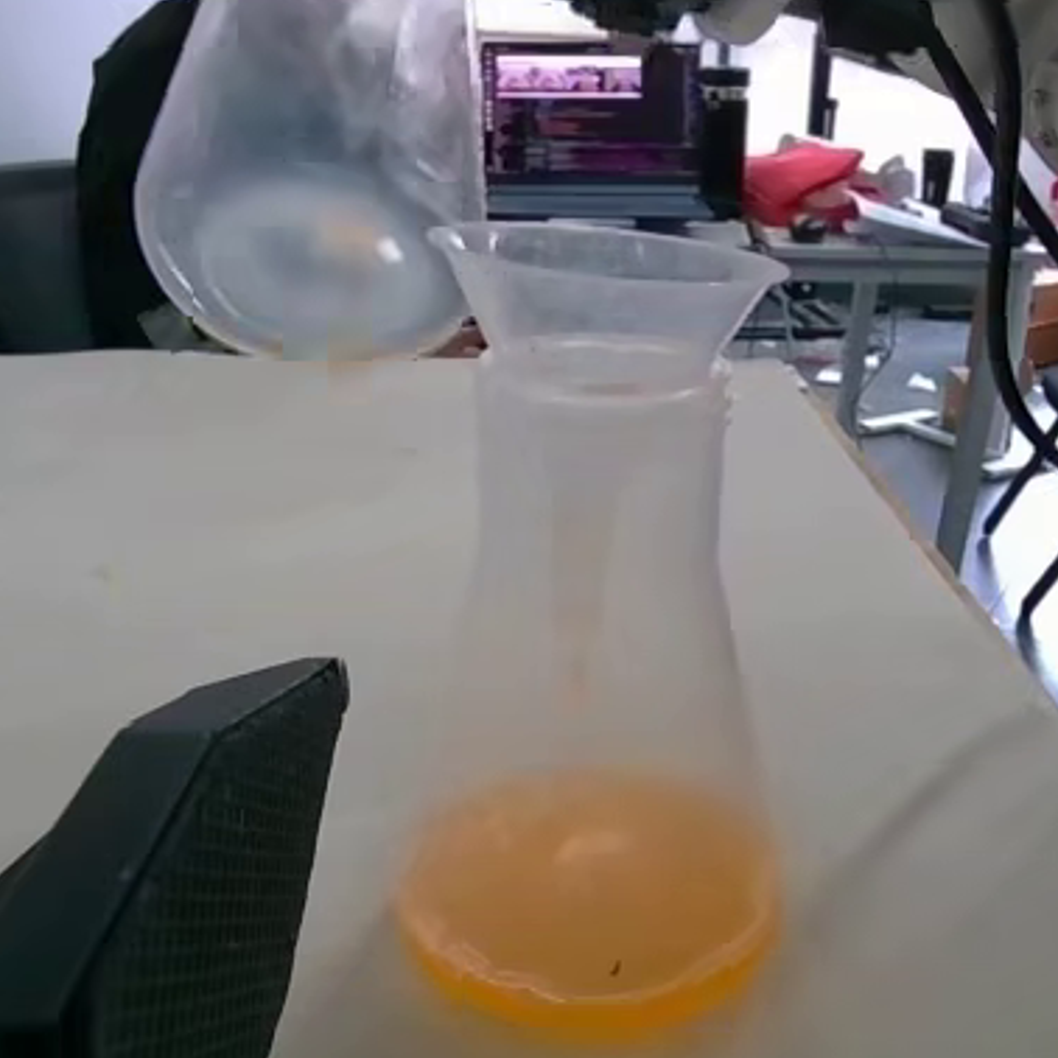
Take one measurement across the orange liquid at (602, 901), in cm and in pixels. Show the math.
True size ≈ 8.4 cm
Opposite edges: (405, 884), (775, 917)
Apparent size = sqrt((775 - 405)^2 + (917 - 884)^2) = 371 px
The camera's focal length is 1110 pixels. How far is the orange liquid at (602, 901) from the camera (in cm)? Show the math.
Depth = focal length * true size / apparent size = 1110 * 8.4 / 371 = 25.1 cm
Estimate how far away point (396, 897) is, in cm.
24.9
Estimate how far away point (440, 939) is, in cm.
23.5
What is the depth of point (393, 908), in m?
0.25
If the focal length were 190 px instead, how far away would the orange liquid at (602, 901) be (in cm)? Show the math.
Depth = focal length * true size / apparent size = 190 * 8.4 / 371 = 4.3 cm
